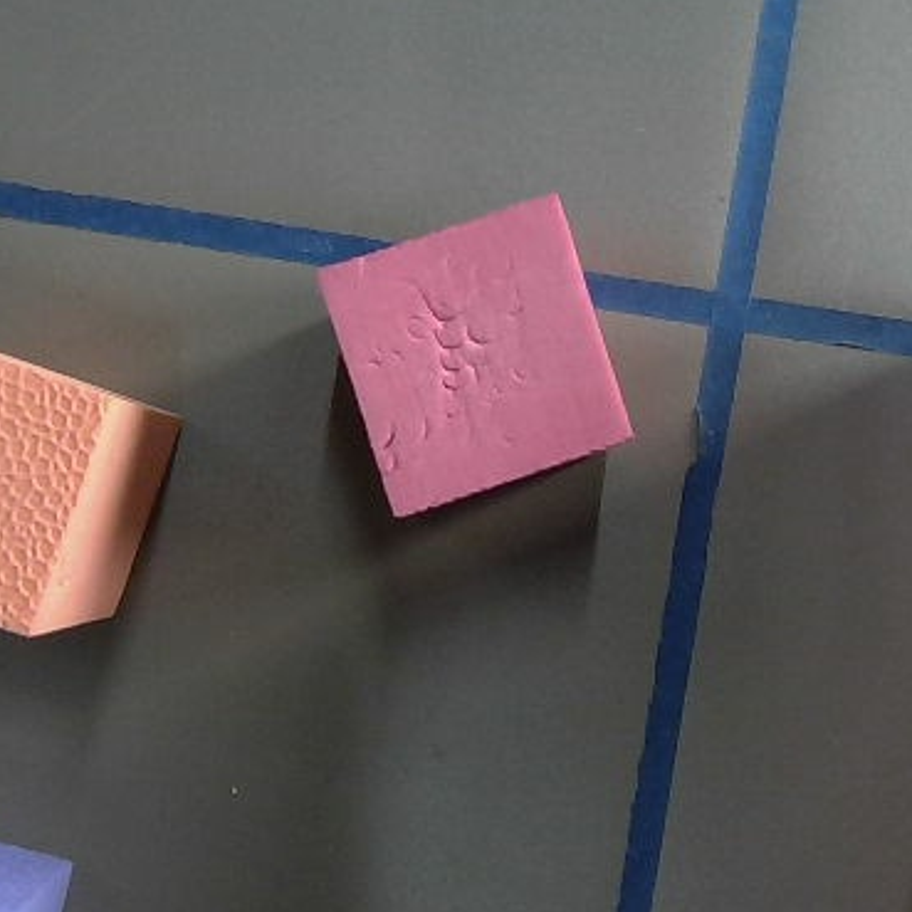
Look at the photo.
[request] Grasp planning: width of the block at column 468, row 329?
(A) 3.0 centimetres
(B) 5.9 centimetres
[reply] B
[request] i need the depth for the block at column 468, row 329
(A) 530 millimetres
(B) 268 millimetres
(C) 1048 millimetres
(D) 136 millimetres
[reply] B
